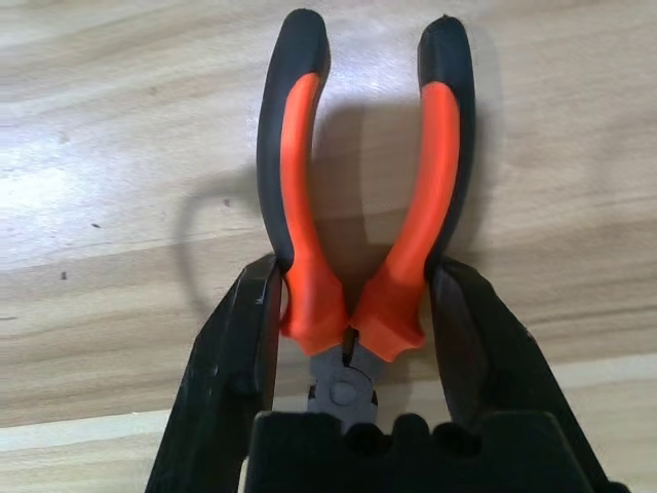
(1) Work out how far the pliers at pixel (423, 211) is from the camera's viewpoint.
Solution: around 0.106m
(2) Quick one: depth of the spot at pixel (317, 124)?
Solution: around 0.121m
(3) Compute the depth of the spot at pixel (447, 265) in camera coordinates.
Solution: around 0.113m
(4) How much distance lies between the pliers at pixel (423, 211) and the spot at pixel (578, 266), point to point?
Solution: around 0.054m
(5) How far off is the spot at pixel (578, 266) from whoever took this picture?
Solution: around 0.121m
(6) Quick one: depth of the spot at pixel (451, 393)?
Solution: around 0.102m
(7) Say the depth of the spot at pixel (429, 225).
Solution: around 0.106m
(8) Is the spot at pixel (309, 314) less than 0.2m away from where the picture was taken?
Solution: yes
